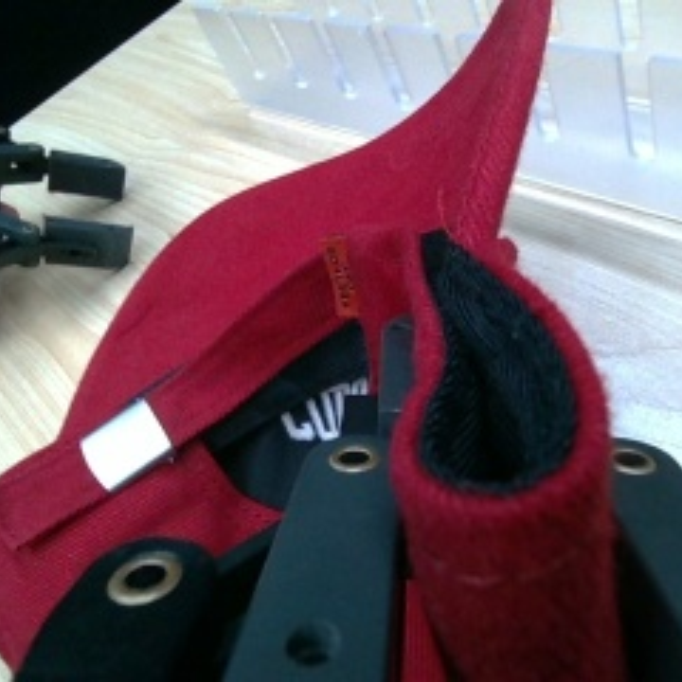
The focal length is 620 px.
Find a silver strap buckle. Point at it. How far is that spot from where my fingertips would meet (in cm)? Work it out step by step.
Where the fingertips would meet: pixel (454, 376), depth ≈ 11.2 cm
Silver strap buckle: pixel (129, 441), depth ≈ 21.4 cm
Ahead = object depth − fingertip depth = 21.4 − 11.2 = 10.2 cm
Right of the fingertips ≈ -10.5 cm
Down from the fingertips ≈ 2.9 cm
Distance = √(ahead² + right² + down²) = √(10.2² + (-10.5)² + 2.9²) = 14.9 cm
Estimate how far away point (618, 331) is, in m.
0.21
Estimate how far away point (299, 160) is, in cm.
33.8
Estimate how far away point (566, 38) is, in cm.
28.2
